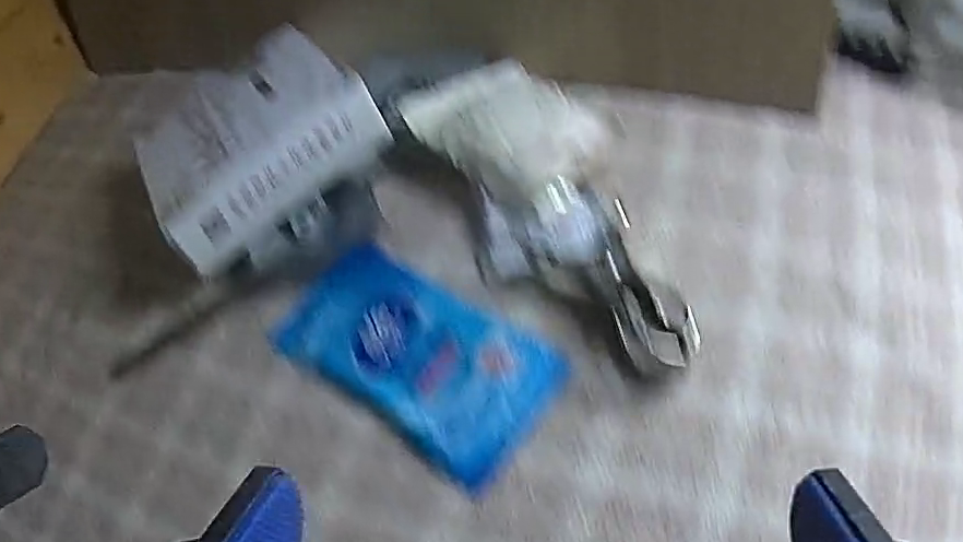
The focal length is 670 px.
Using the large white box at (254, 142) as the anchor, say whether the blue snack packet is right or left of it in the image. right
Is the blue snack packet down or up from the large white box at (254, 142), going by the image? down
Is the blue snack packet more than 1.7 inches wide from edge to edge? Yes.
